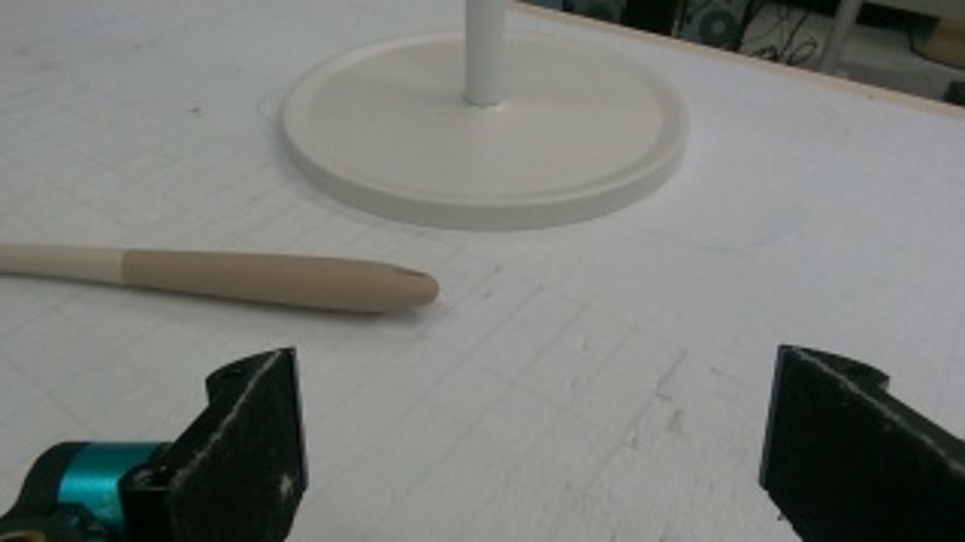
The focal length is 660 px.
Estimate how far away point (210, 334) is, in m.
0.23
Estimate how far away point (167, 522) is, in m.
0.06
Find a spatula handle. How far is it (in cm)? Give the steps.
Pixel: (331, 283)
Edges: (121, 264), (438, 293)
Size in pixels = √((438 − 121)² + (293 − 264)²) = 318 px
Actual size ≈ 11.9 cm
Distance = focal length × actual size / size in pixels = 660 × 11.9 / 318 = 24.7 cm
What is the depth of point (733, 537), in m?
0.17
